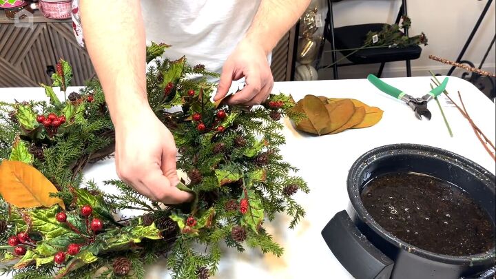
The object referred to as the stack of magnolia leaves at column 335, row 114 is roughly 16.4 centimeters long.
From the lens, the pliers with green handle at column 408, row 98 is about 120.1 centimeters away.
The z-distance from the camera to the stack of magnolia leaves at column 335, row 114 is 114.0 centimeters.
